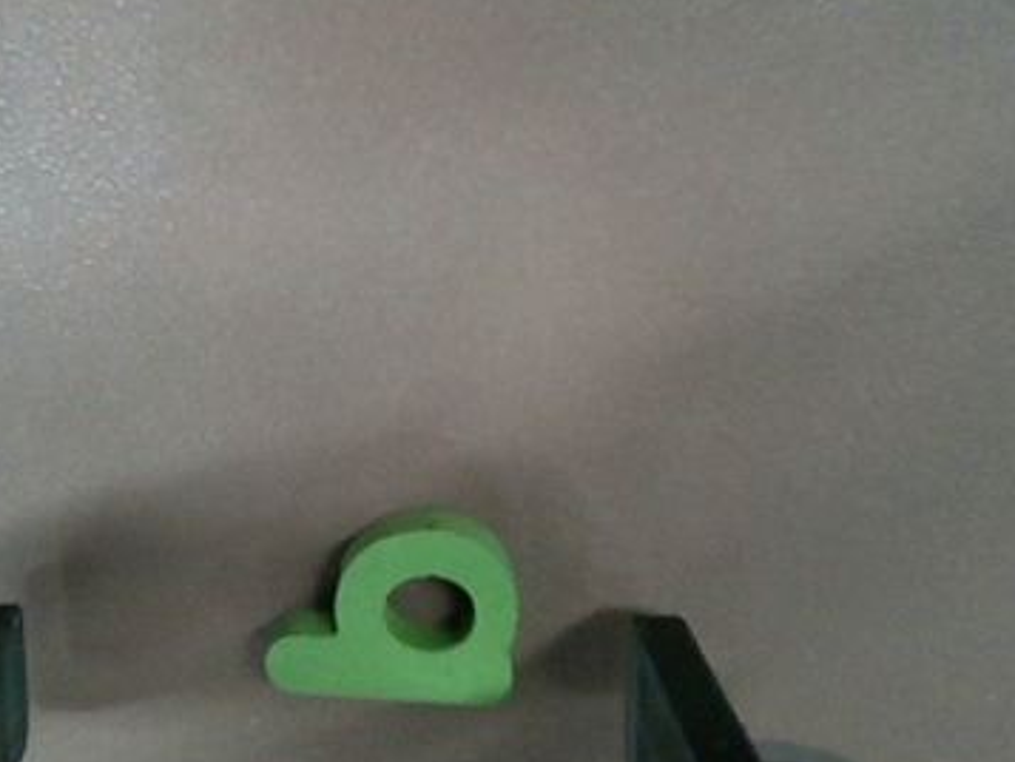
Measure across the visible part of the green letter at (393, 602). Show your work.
Actual span ≈ 2.5 cm
Opposite edges: (386, 702), (400, 512)
Span in the image = √((400 − 386)² + (702 − 512)²) = 191 px
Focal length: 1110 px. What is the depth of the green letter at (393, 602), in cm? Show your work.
Depth = focal length × actual span ÷ span in the image = 1110 × 2.5 ÷ 191 = 14.5 cm
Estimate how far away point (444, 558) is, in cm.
14.2
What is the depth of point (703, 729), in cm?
12.2
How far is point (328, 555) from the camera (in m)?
0.150
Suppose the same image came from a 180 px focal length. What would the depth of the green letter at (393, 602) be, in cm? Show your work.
Depth = focal length × actual span ÷ span in the image = 180 × 2.5 ÷ 191 = 2.4 cm
